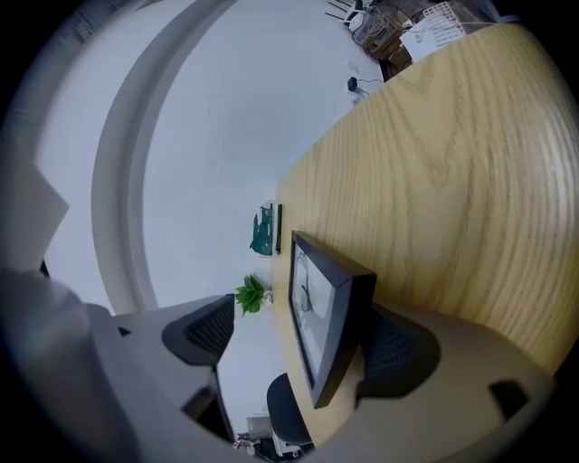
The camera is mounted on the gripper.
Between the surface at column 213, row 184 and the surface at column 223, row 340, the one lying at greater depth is the surface at column 213, row 184.
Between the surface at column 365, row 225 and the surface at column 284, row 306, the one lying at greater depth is the surface at column 284, row 306.
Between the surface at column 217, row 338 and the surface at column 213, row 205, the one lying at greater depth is the surface at column 213, row 205.
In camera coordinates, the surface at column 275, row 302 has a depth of 51cm.
